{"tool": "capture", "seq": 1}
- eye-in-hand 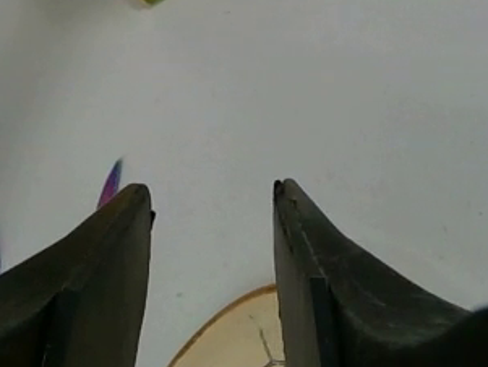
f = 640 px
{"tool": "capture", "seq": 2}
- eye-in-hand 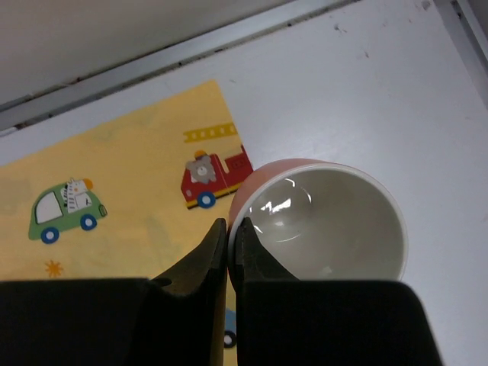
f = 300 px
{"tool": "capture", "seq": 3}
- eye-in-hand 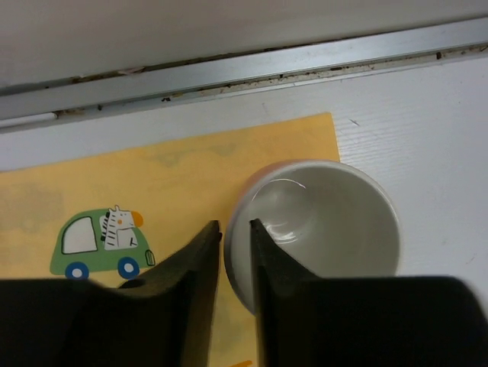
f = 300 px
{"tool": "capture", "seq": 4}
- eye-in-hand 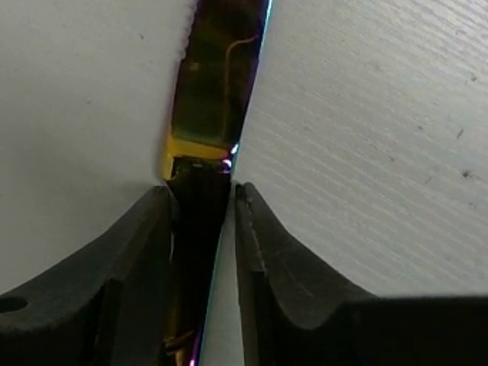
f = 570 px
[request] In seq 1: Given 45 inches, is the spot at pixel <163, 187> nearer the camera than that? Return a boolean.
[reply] true
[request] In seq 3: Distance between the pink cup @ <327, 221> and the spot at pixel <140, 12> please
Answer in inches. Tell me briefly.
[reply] Around 7.2 inches.
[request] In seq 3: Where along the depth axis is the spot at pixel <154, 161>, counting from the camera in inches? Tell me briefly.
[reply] That's 9.6 inches.
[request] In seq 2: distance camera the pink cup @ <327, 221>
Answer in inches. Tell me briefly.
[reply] 7.1 inches from the camera.
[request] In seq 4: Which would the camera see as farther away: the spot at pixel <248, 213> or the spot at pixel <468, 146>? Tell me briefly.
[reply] I think the spot at pixel <468, 146>.
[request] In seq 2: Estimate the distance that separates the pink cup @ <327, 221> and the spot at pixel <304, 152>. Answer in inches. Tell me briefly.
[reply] The distance is about 6.0 inches.
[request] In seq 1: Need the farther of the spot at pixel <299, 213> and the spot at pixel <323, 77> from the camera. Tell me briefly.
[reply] The spot at pixel <323, 77> is further away.
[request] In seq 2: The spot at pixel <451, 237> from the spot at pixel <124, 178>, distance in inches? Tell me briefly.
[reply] roughly 13.7 inches
